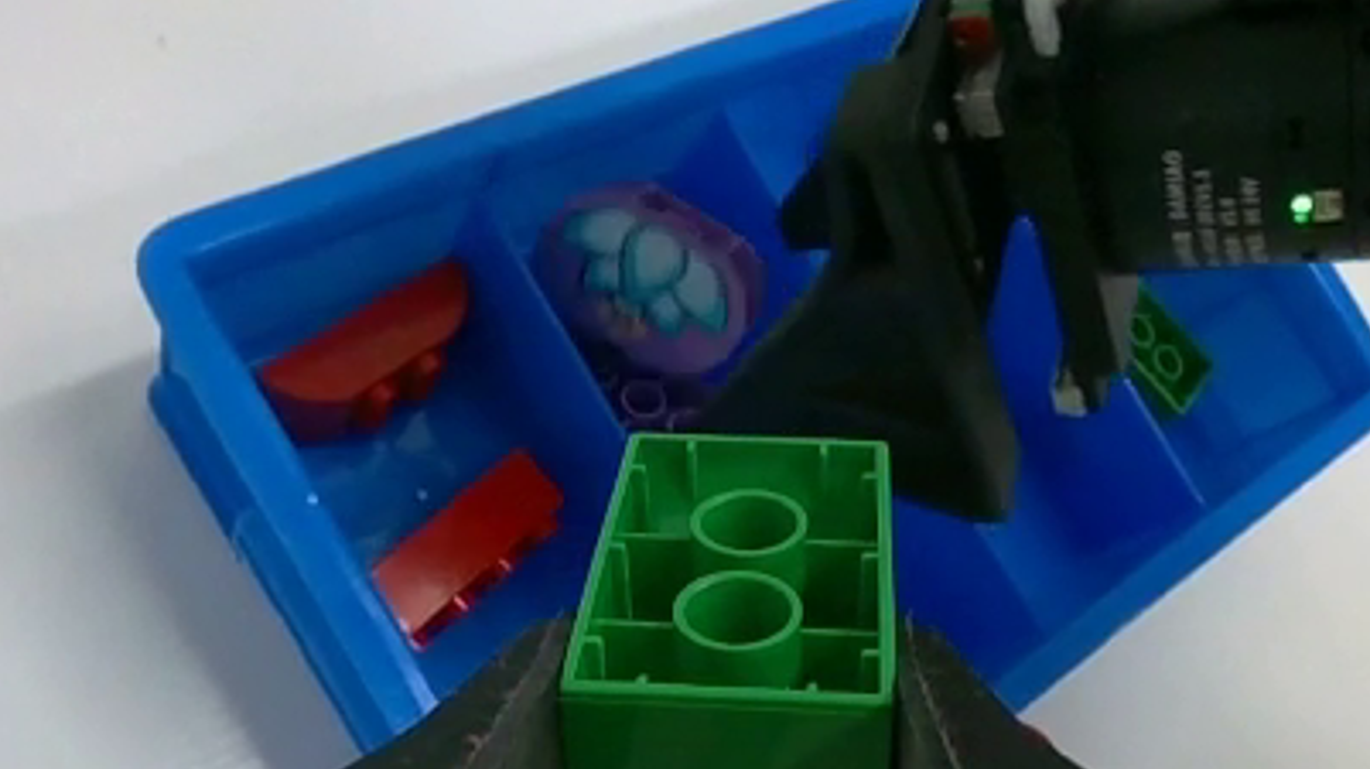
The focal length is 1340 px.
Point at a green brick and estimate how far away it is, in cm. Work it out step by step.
Location: (732, 644)
Endpoints: (575, 630), (892, 646)
Apparent span = √((892 − 575)² + (646 − 630)²) = 317 px
Real span ≈ 3.2 cm
Depth = focal length × real span / apparent span = 1340 × 3.2 / 317 = 13.5 cm
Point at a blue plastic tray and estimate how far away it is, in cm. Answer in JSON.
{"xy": [1129, 500], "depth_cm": 44.8}
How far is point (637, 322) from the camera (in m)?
0.38
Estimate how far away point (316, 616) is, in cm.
28.8
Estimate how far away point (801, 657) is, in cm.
13.4
